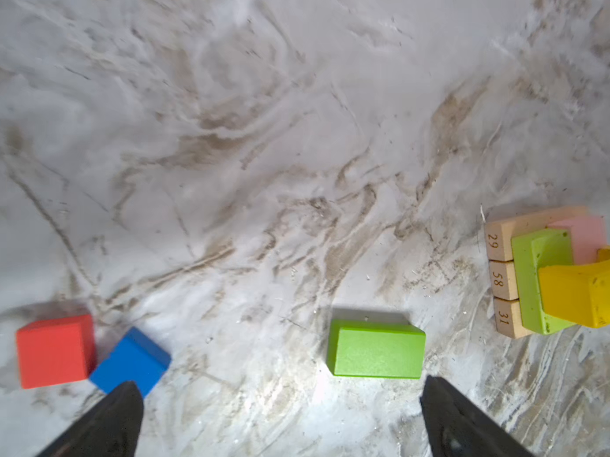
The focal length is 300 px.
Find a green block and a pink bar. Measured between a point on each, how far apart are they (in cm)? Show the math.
Green block: at (369, 349), depth ≈ 18.7 cm
Pink bar: at (587, 228), depth ≈ 19.6 cm
Difference across the image ≈ 16.2 cm
Depth difference = 19.6 − 18.7 = 0.9 cm
Total distance = √(difference across the image² + depth difference²) = √(16.2² + 0.9²) = 16.2 cm
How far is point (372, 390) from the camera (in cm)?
20.5
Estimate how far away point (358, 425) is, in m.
0.204
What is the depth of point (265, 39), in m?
0.183
